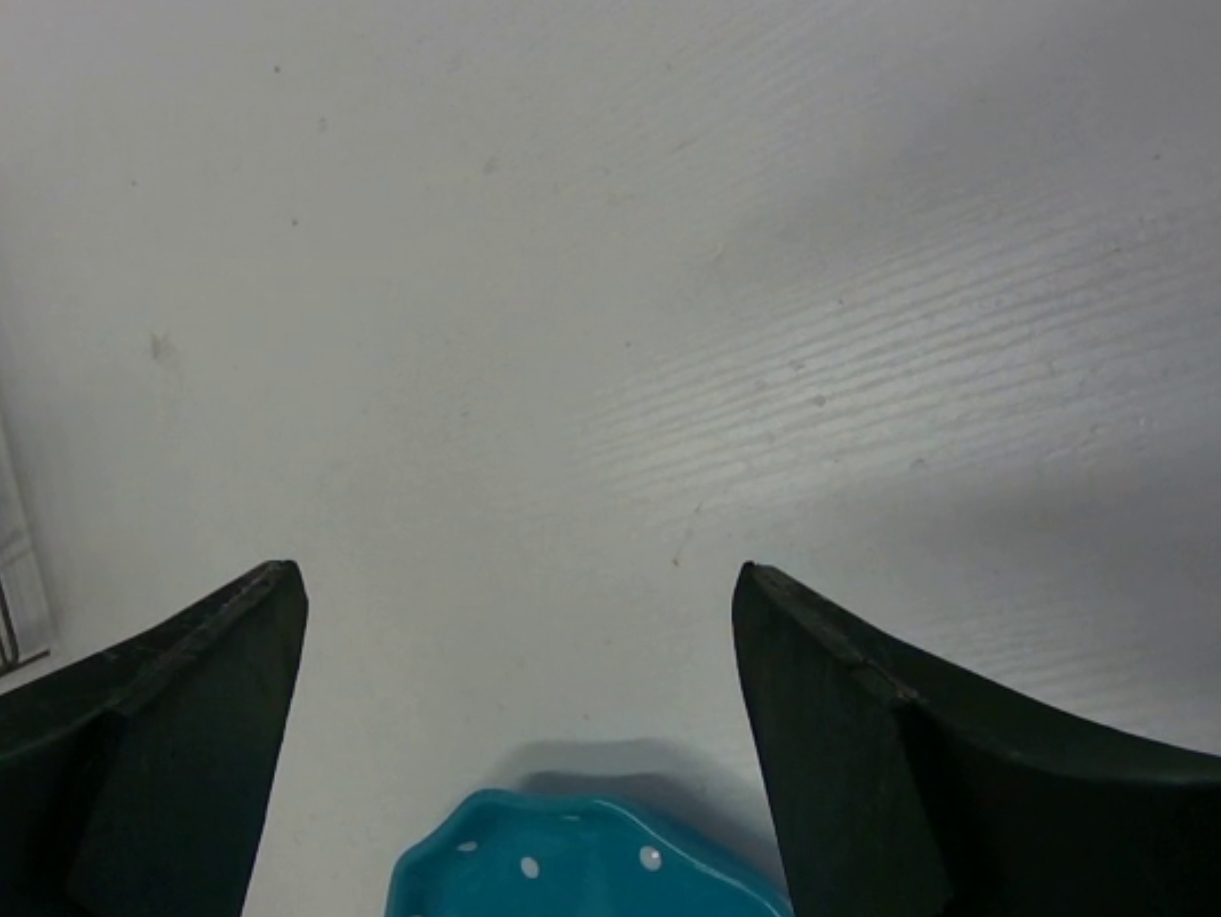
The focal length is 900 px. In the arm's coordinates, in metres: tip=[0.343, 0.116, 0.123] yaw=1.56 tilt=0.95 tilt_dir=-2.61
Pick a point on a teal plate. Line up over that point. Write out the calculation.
Teal plate: pixel (538, 899)
Going straight down, the gripper lands at: (782, 502)
Offset right in the image ≈ -0.077 m
Offset up in the image ≈ -0.138 m
Image right, in the arm's axes = (cos(yaw), sin(yaw)) = (cos(1.56), sin(1.56)) = (0.011, 1.000)
Image up, in the arm's axes = (-sin(yaw), cos(yaw)) = (-1.000, 0.011)
Move = offset right × image right + offset up × image up = -0.077 × (0.011, 1.000) + (-0.138) × (-1.000, 0.011) = (0.137, -0.079) m
Target = tip + move = (0.343, 0.116) + (0.137, -0.079) = (0.480, 0.037) m
Length of the move = √(0.137² + (-0.079)²) = 0.158 m
Lined up already (within 0.02 m)? 0.158 ≥ 0.02, so no
